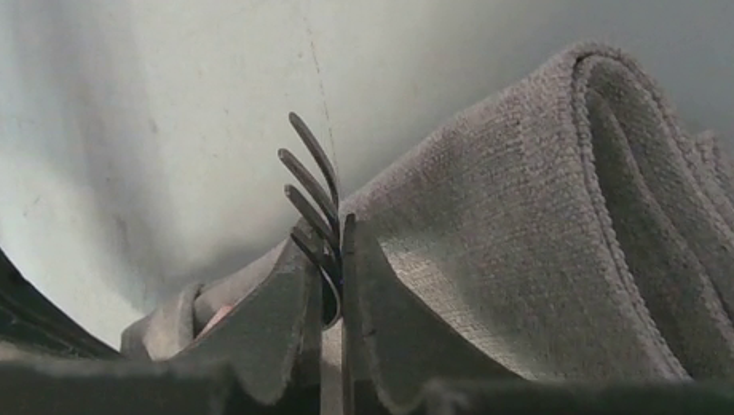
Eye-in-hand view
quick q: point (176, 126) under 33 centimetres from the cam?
yes
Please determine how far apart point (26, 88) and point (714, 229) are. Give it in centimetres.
~38 centimetres
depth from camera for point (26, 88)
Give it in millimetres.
~384 millimetres
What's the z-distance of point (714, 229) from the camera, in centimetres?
~12 centimetres
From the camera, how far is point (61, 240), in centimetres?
~40 centimetres
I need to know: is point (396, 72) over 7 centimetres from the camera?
yes
